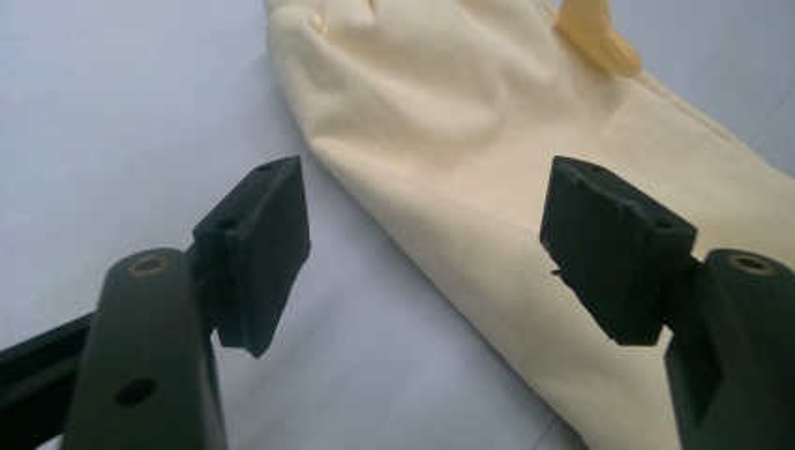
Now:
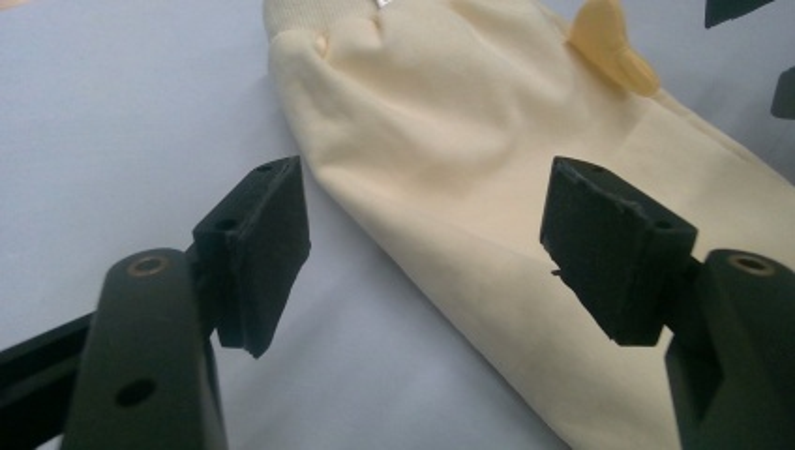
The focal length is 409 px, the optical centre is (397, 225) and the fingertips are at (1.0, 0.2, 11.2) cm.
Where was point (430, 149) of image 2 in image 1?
[421, 122]
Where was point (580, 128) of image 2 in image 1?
[566, 107]
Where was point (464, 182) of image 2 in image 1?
[453, 156]
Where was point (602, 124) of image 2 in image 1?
[588, 105]
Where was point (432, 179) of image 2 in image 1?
[422, 152]
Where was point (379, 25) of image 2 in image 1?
[372, 2]
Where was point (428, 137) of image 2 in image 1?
[418, 112]
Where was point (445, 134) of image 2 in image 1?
[435, 109]
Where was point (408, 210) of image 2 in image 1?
[399, 181]
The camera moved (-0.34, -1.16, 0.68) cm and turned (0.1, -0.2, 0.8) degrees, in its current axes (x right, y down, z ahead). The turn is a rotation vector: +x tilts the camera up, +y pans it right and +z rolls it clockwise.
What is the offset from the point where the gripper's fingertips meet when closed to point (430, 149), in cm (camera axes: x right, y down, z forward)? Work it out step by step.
In image 1: (421, 122)
Lens distortion: small
Without the rotation = (421, 122) rotated by (-0.1, 0.2, -0.8) degrees = (421, 122)
Parallax in y = 122 - 149 = -27 px
Pixels from centre = 122 - 225 = -103 px
Depth = (focal length * move down - pixels from centre * move ahead) / parallax = (409 * (-1.16) - (-103) * 0.68) / (-27) = (-474.44 - (-70.04)) / (-27) = -404.4 / (-27) = 15.0 cm
Right of the camera = (x - centre x) * depth / focal length = (430 - 397) * 15.0 / 409 = 1.2 cm
Down from the camera = (y - centre y) * depth / focal length = (149 - 225) * 15.0 / 409 = -2.8 cm
Offset = (right, down, depth) - fingertips = (1.2, -2.8, 15.0) - (1.0, 0.2, 11.2) = (0.2, -3.0, 3.8) cm
Is that point where the fingertips would close? no
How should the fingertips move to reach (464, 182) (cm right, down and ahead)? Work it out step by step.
In image 1: (453, 156)
Lens distortion: small
Without the rotation = (453, 156) rotated by (-0.1, 0.2, -0.8) degrees = (453, 156)
Parallax in y = 156 - 182 = -26 px
Pixels from centre = 156 - 225 = -69 px
Depth = (focal length * move down - pixels from centre * move ahead) / parallax = (409 * (-1.16) - (-69) * 0.68) / (-26) = (-474.44 - (-46.92)) / (-26) = -427.52 / (-26) = 16.4 cm
Right of the camera = (x - centre x) * depth / focal length = (464 - 397) * 16.4 / 409 = 2.7 cm
Down from the camera = (y - centre y) * depth / focal length = (182 - 225) * 16.4 / 409 = -1.7 cm
Offset = (right, down, depth) - fingertips = (2.7, -1.7, 16.4) - (1.0, 0.2, 11.2) = (1.7, -1.9, 5.2) cm
Is that point where the fingertips would close? no
